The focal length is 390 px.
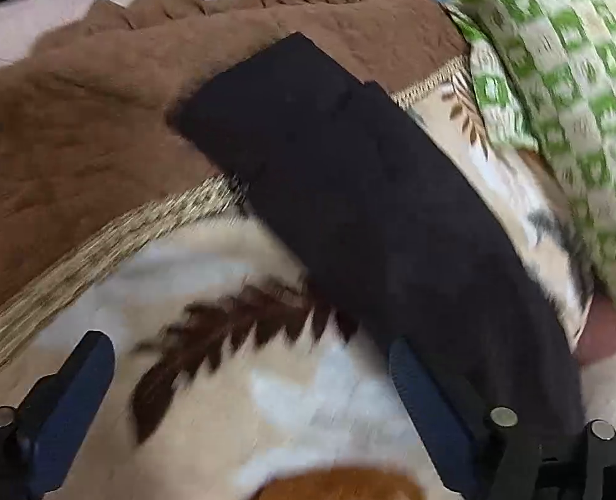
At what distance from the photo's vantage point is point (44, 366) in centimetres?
10.0

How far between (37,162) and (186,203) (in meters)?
0.063

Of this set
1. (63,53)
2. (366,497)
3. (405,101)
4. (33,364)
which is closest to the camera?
(33,364)

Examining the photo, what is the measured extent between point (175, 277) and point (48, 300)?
49 millimetres

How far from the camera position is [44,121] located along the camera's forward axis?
118mm

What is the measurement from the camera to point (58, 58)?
124 mm

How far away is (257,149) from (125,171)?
0.197 feet

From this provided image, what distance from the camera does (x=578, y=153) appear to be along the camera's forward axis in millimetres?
341

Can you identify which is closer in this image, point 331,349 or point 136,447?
point 136,447

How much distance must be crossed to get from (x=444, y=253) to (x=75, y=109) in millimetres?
176

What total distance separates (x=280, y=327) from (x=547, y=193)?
407 millimetres

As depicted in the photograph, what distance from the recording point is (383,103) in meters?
0.196

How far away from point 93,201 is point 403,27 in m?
0.325

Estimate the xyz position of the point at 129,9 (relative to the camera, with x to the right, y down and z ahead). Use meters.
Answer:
(-0.090, -0.126, 0.158)

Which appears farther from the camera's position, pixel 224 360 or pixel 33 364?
pixel 224 360

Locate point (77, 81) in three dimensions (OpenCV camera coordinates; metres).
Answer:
(-0.095, -0.071, 0.130)

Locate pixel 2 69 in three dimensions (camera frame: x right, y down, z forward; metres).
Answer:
(-0.120, -0.072, 0.106)

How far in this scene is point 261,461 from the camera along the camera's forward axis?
138 millimetres

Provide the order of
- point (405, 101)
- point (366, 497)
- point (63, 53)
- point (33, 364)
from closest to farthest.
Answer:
1. point (33, 364)
2. point (63, 53)
3. point (366, 497)
4. point (405, 101)

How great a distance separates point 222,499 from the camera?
122 mm

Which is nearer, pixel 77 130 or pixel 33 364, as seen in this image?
pixel 33 364

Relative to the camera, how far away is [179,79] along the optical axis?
0.166 metres

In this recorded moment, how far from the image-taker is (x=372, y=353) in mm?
200
